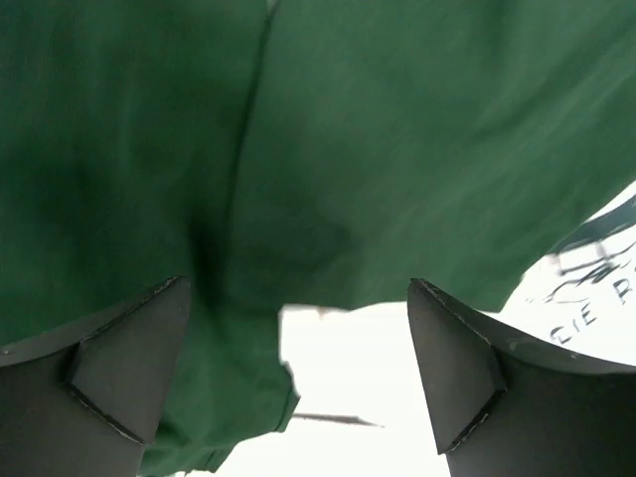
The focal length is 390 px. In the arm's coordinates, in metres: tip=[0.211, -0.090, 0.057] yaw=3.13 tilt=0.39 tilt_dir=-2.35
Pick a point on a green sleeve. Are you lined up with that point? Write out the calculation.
Green sleeve: pixel (348, 149)
Going straight down, the gripper lands at: (276, 232)
Gap right in the image ≈ 0.033 m
Gap up in the image ≈ 0.038 m
Image right, in the arm's axes = (cos(yaw), sin(yaw)) = (cos(3.13), sin(3.13)) = (-1.000, 0.012)
Image up, in the arm's axes = (-sin(yaw), cos(yaw)) = (-0.012, -1.000)
Move = gap right · image right + gap up · image up = 0.033 · (-1.000, 0.012) + 0.038 · (-0.012, -1.000) = (-0.033, -0.038) m
New position = tip + move = (0.211, -0.090) + (-0.033, -0.038) = (0.178, -0.128) m
Length of the move = √((-0.033)² + (-0.038)²) = 0.050 m
Lined up (within 0.02 m)? 0.050 ≥ 0.02, so no
